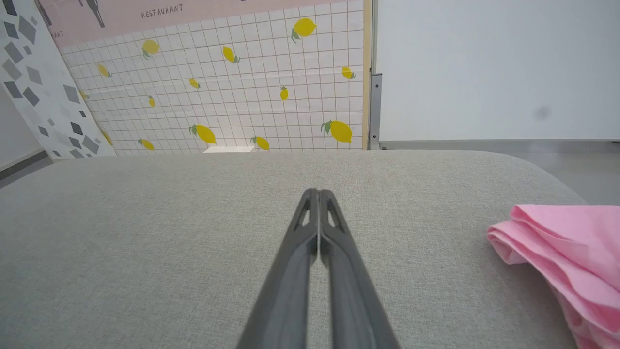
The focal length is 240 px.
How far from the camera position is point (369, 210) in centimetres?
27.8

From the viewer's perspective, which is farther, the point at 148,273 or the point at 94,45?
the point at 94,45

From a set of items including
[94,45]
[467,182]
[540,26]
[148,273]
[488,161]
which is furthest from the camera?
[94,45]

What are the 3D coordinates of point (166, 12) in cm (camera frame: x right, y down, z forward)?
(-44.9, -50.3, 73.0)

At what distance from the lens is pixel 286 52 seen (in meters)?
0.727

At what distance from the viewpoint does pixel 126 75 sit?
2.864 feet

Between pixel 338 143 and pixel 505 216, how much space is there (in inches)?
24.26

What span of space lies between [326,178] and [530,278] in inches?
9.23

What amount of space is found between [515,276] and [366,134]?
646 mm

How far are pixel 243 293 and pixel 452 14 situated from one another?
915mm

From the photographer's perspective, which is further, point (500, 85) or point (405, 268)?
point (500, 85)

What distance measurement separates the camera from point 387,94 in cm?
86.9

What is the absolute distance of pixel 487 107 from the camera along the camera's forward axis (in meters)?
0.827

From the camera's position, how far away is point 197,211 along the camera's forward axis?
30.2cm

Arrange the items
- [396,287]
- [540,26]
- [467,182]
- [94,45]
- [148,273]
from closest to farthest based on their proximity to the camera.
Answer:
[396,287], [148,273], [467,182], [540,26], [94,45]

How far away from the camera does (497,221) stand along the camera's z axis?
0.254 meters

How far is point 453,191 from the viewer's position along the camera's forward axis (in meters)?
0.301

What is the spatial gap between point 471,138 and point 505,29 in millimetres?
361

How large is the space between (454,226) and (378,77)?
0.706m

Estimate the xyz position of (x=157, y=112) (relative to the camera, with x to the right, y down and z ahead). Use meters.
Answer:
(-0.600, -0.242, 0.934)

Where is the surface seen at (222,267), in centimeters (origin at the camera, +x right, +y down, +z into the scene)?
(-8.4, 9.0, 22.8)

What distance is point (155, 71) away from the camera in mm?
842

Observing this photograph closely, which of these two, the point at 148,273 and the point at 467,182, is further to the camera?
the point at 467,182
